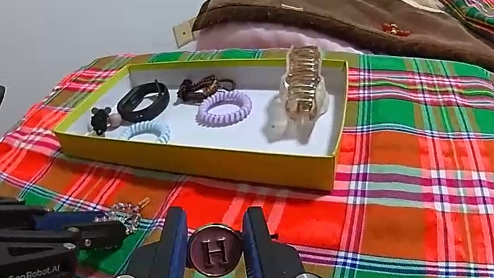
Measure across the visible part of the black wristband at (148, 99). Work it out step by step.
True size ~ 6.1 cm
Opposite edges: (119, 115), (168, 90)
Size in the image = sqrt((168 - 119)**2 + (115 - 90)**2) = 55 px
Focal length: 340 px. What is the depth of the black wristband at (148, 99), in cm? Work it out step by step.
Depth = focal length * true size / size in the image = 340 * 6.1 / 55 = 37.7 cm
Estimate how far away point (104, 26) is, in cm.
111.7
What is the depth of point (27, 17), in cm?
90.4
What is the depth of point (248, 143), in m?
0.299
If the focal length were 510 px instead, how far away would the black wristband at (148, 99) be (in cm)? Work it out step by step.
Depth = focal length * true size / size in the image = 510 * 6.1 / 55 = 56.6 cm
